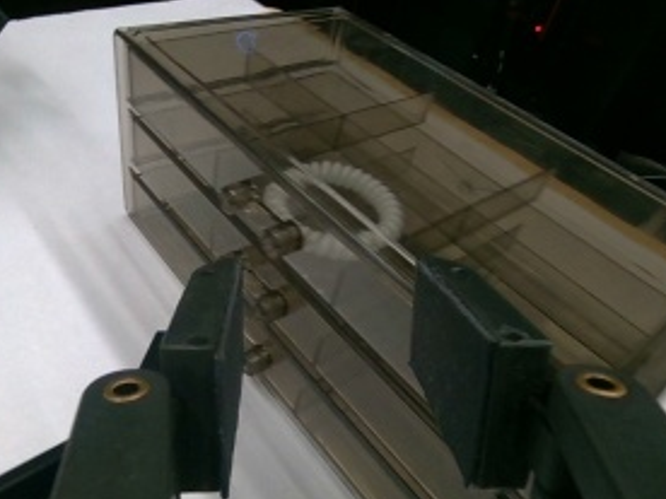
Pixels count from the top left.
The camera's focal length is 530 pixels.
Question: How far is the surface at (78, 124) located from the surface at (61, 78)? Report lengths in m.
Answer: about 0.065m

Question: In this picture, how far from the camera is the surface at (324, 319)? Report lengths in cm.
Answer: about 17.9cm

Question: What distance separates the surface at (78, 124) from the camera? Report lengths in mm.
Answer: about 343mm

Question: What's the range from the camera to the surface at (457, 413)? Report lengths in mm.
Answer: about 84mm

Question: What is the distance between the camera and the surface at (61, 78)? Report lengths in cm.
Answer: about 37.9cm

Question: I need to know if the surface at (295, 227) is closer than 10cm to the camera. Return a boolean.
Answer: false

